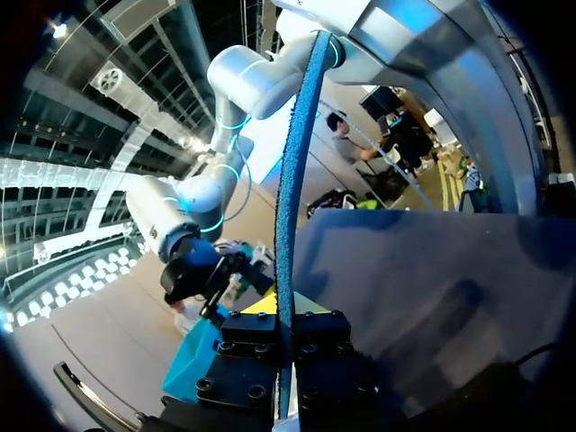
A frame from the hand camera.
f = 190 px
The straight-line distance between the surface at 262,198 and the insole located at 292,180 is 2.30 metres.
Between the insole located at 292,180 and the surface at 345,156, the nearer to the camera turns out to be the insole located at 292,180.
The camera's distance to the surface at 243,189 comes out to 2.30 metres.
From the viewpoint, the surface at 139,160 is farther than the surface at 188,271 by approximately 4.32 metres.
